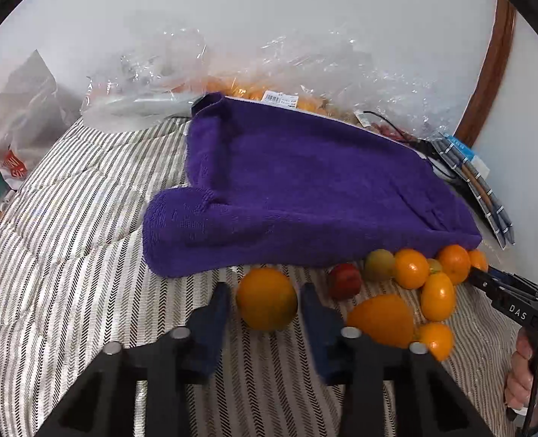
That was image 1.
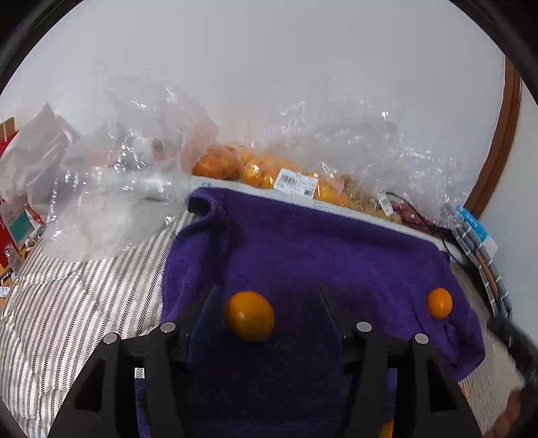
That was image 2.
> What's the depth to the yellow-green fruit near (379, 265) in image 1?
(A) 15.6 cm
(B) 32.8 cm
A
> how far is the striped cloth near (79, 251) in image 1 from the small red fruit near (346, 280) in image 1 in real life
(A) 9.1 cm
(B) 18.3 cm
B
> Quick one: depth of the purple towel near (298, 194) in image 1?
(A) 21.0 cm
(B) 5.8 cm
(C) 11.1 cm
A
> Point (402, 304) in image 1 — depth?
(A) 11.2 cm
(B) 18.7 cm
A
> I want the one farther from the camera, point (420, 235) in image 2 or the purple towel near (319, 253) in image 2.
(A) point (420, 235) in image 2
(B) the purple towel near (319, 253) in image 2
A
